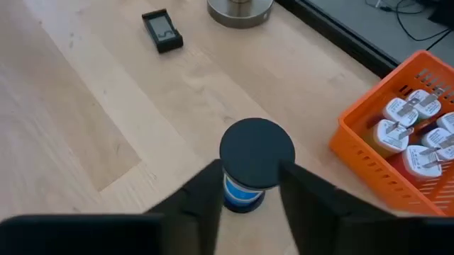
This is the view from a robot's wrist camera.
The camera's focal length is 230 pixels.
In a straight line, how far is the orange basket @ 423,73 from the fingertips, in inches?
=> about 10.6 inches
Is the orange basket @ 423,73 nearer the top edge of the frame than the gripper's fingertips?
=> yes
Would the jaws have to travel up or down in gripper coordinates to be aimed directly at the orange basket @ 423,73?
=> up
